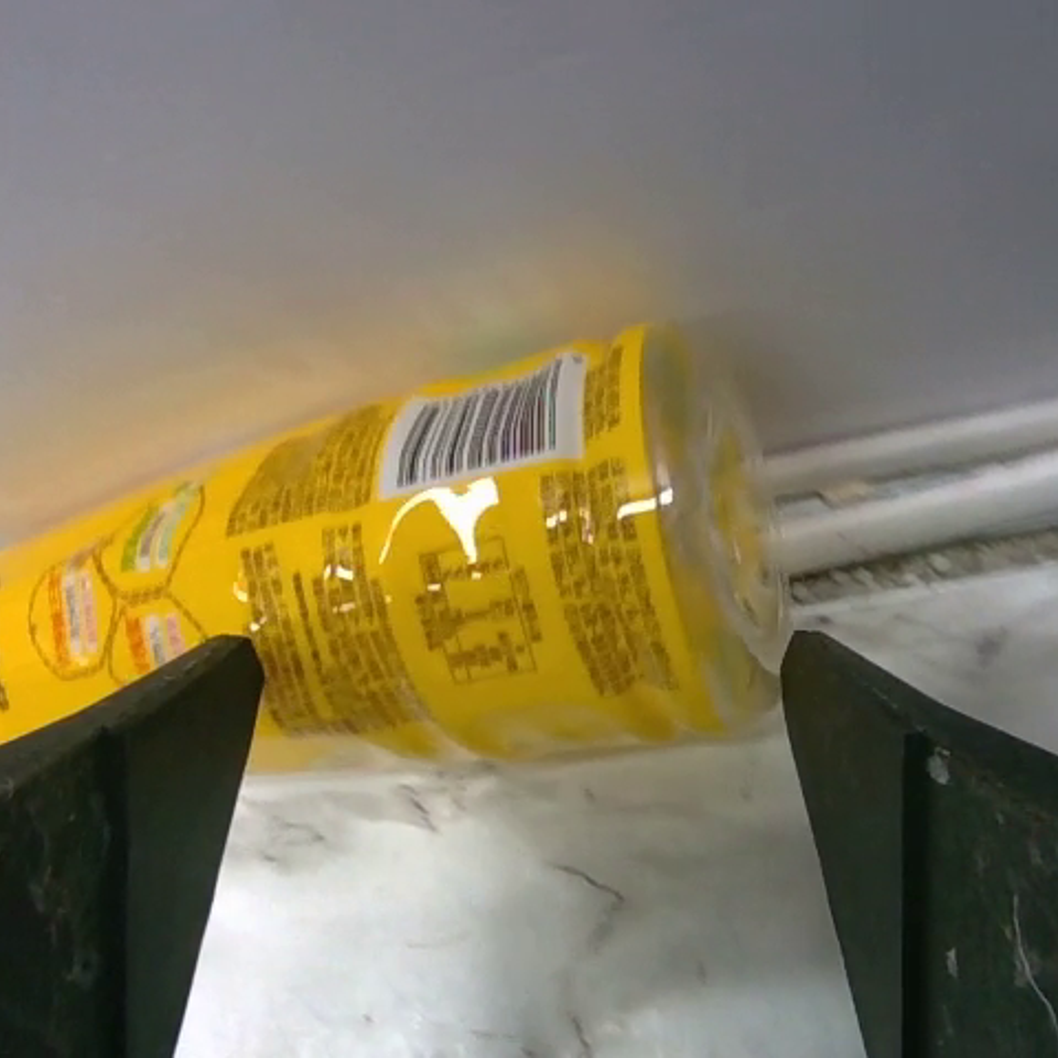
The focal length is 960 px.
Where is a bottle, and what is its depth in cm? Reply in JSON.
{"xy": [481, 552], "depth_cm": 12.7}
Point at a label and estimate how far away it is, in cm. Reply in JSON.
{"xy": [499, 428], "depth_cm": 13.3}
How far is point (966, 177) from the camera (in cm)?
13.5
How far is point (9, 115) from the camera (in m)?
0.115
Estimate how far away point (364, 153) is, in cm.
12.4
